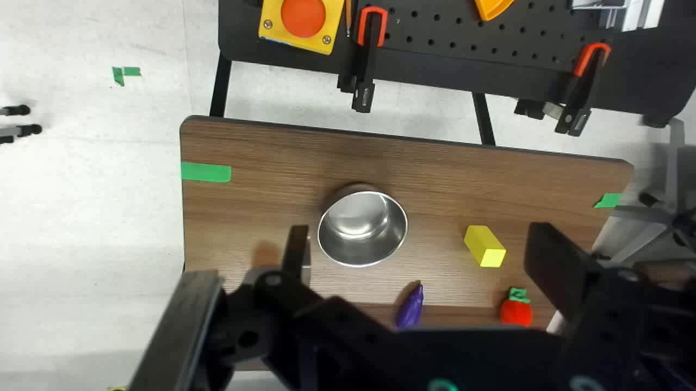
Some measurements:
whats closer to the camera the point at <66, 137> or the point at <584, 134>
point at <66, 137>
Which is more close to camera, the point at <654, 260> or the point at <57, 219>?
point at <57, 219>
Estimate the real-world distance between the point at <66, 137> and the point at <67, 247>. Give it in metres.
0.40
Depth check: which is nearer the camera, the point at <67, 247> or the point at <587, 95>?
point at <587, 95>
